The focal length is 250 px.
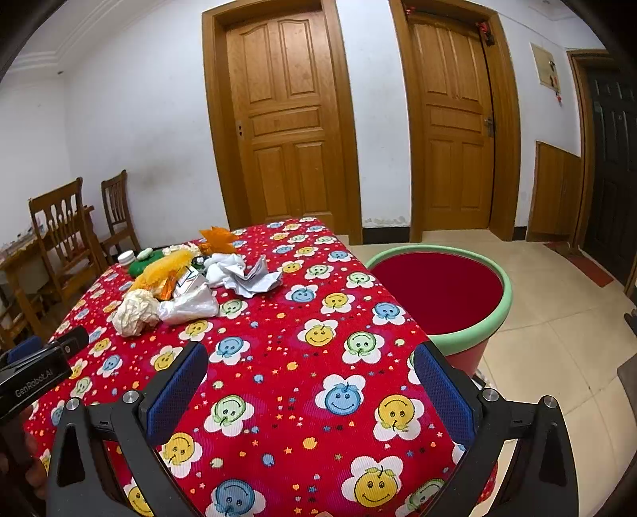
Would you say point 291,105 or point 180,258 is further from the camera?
point 291,105

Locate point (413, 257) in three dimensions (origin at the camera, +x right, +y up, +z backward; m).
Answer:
(0.190, 0.029, -0.437)

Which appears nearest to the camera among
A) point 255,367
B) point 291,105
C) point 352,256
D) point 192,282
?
point 255,367

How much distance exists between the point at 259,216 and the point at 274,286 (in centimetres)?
174.3

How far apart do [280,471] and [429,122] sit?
202.3cm

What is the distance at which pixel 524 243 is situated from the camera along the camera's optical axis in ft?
4.998

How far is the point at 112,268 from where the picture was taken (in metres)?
0.475

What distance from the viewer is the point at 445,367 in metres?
0.082

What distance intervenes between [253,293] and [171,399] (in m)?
0.230

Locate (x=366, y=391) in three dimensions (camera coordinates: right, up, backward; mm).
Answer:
(39, -88, -165)

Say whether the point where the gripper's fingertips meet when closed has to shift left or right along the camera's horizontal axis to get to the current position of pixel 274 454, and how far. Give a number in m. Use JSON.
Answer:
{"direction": "left", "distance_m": 0.026}

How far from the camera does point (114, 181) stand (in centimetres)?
156.0

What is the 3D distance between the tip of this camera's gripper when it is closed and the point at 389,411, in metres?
0.081

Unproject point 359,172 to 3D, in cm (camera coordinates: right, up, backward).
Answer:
(30.2, 65.4, -150.0)

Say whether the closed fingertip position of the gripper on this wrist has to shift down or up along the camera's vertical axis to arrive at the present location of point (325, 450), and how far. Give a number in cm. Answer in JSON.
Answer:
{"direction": "down", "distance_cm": 7.7}

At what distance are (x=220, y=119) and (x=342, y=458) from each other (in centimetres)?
186.2

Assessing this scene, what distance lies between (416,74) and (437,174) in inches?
31.81

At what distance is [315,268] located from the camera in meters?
0.339

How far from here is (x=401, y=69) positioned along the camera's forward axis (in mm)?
1103

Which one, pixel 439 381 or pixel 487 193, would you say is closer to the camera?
pixel 439 381

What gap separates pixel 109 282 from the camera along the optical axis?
1.318 ft

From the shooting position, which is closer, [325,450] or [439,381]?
[439,381]

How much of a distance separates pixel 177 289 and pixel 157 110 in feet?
6.360

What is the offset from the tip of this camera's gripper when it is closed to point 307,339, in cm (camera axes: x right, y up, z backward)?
(-0.6, -2.5, -9.4)

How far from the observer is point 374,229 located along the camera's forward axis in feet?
5.535

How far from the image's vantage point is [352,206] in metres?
1.623

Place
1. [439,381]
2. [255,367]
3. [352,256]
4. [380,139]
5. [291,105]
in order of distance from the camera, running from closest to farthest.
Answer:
[439,381]
[255,367]
[352,256]
[380,139]
[291,105]
